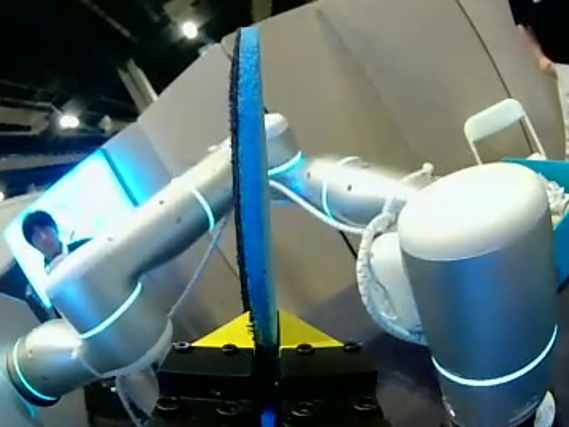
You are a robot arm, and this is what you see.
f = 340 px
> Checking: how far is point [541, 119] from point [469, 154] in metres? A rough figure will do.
0.6 m
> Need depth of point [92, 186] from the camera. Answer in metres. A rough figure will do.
1.8 m
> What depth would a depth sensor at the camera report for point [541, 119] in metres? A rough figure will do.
1.6 m
